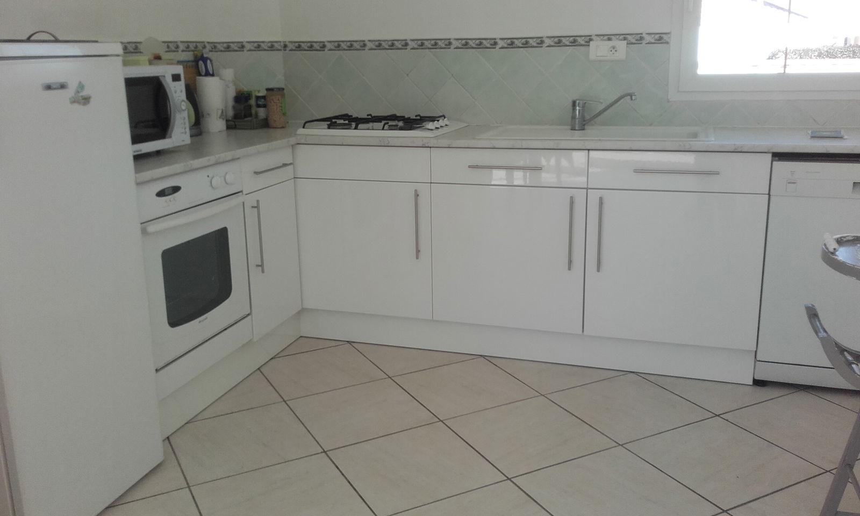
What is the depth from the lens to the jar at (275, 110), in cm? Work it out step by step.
Edge pixels: (275, 87), (277, 128)
Physical size parallel to the image plane ≈ 18.6 cm
Apparent size = √((277 - 275)² + (128 - 87)²) = 41 px
Focal length ≈ 720 px
Depth = focal length · physical size / apparent size = 720 · 18.6 / 41 = 326.6 cm
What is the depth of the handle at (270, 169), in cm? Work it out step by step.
Edge pixels: (253, 174), (292, 163)
Physical size parallel to the image plane ≈ 15.4 cm
Apparent size = √((292 - 253)² + (174 - 163)²) = 41 px
Depth = focal length · physical size / apparent size = 720 · 15.4 / 41 = 270.4 cm
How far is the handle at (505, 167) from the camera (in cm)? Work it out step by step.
Edge pixels: (467, 166), (542, 168)
Physical size parallel to the image plane ≈ 28.0 cm
Apparent size = √((542 - 467)² + (168 - 166)²) = 75 px
Depth = focal length · physical size / apparent size = 720 · 28.0 / 75 = 268.8 cm
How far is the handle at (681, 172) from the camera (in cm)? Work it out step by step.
Edge pixels: (632, 170), (719, 173)
Physical size parallel to the image plane ≈ 29.8 cm
Apparent size = √((719 - 632)² + (173 - 170)²) = 87 px
Depth = focal length · physical size / apparent size = 720 · 29.8 / 87 = 246.6 cm
